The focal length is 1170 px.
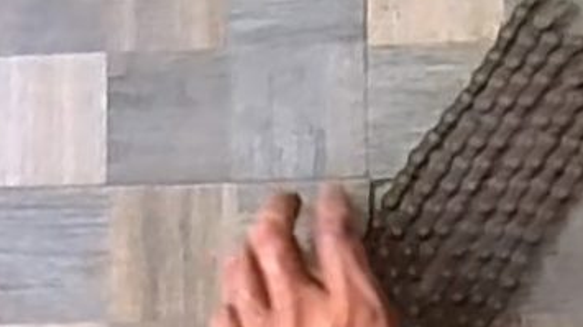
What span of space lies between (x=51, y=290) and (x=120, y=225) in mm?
49

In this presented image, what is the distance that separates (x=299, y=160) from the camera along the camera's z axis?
58.8 centimetres

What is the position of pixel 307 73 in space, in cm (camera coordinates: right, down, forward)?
(0.8, -4.6, 59.4)

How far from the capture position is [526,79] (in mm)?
572

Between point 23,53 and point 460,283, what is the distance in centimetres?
25.5

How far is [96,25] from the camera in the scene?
609mm

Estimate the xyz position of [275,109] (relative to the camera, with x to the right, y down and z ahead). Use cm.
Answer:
(-0.8, -2.7, 59.2)

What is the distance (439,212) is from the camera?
572mm

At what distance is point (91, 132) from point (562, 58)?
242 mm

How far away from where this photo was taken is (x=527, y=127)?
0.569m

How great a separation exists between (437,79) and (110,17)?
0.565ft

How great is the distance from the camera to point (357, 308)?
1.627 ft

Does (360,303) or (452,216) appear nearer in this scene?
(360,303)

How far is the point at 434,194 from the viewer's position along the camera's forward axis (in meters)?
0.573

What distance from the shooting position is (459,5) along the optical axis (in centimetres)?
58.3

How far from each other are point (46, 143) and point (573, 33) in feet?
0.895

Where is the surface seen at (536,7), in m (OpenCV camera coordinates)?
(0.122, -0.078, 0.576)

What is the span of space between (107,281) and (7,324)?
0.056m

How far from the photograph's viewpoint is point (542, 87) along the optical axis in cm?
57.1

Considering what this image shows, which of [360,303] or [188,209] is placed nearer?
[360,303]
